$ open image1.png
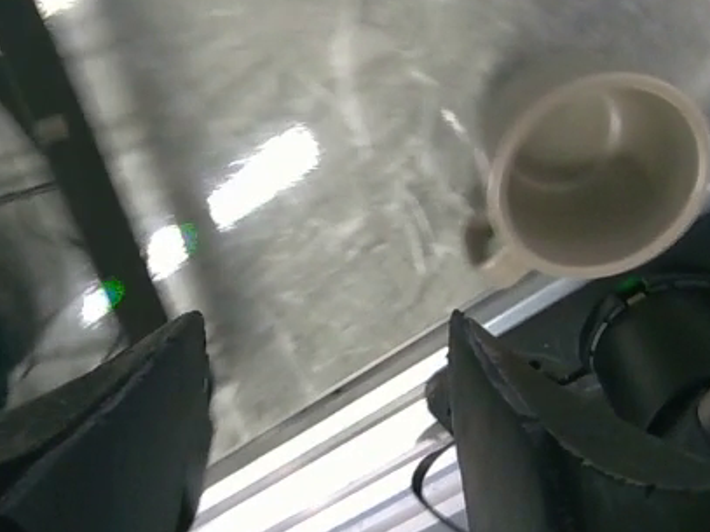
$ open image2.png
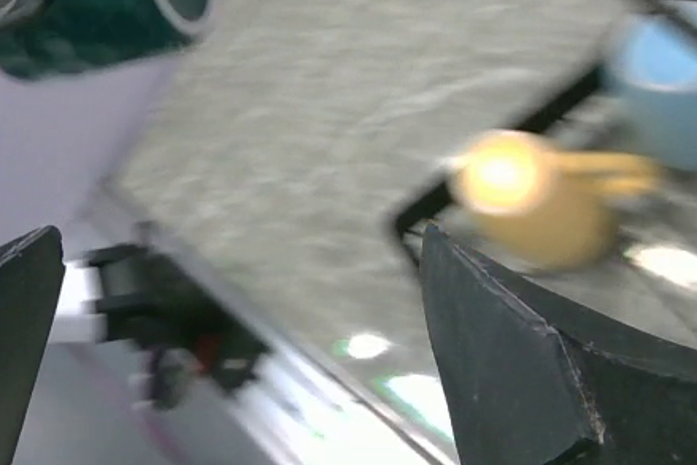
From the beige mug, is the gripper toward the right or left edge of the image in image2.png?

left

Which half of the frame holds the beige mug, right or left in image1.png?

right

